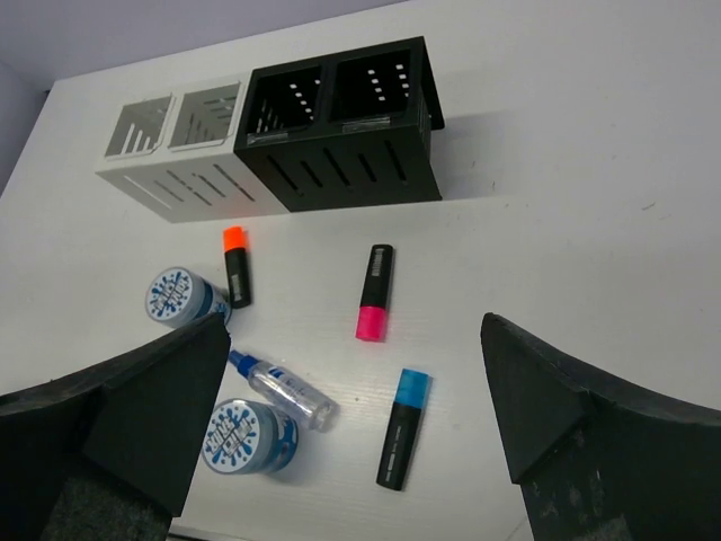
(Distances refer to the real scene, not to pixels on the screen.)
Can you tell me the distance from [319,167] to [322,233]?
3.79 inches

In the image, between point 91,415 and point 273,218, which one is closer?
point 91,415

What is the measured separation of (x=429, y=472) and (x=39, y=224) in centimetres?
70.6

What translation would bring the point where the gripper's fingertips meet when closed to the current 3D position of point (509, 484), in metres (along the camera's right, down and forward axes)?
(0.122, 0.162, 0.218)

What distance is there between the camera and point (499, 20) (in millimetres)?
564

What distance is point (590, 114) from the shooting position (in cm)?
47.4

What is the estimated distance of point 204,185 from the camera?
0.502 metres

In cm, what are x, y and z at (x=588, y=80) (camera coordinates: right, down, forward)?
(24.4, -20.9, 49.0)

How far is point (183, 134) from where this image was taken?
1.610ft

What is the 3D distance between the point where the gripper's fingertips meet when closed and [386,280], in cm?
31.3

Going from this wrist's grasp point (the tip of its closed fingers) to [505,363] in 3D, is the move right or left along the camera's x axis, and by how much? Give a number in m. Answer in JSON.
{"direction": "right", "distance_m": 0.043}

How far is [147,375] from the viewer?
0.097 metres

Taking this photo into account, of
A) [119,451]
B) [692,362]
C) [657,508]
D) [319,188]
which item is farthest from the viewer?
[319,188]

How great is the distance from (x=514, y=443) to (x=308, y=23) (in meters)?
0.722

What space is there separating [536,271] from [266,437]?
294 millimetres

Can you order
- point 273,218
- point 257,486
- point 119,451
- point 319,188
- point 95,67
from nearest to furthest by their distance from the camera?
point 119,451, point 257,486, point 319,188, point 273,218, point 95,67

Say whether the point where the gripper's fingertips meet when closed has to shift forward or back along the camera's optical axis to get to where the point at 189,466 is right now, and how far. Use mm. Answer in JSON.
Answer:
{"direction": "back", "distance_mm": 30}

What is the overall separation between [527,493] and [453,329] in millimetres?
327

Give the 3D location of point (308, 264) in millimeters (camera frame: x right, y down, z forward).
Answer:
(-72, -3, 512)

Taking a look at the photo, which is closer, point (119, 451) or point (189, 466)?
point (119, 451)

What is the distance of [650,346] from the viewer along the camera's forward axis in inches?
14.67

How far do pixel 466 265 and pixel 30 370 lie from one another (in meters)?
0.585

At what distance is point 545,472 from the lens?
9.4 centimetres

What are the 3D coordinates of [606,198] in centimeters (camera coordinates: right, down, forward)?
(23.3, -6.7, 43.3)

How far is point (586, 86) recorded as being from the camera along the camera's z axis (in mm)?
489

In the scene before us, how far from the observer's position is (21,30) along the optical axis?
2.492ft
